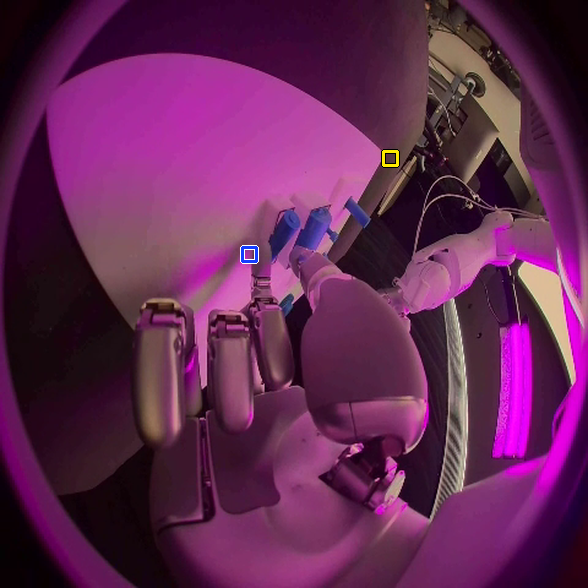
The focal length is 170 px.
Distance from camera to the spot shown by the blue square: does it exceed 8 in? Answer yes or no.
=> no
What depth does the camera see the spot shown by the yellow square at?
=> approximately 11.7 in
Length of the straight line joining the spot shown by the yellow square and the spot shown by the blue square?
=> approximately 15.5 in
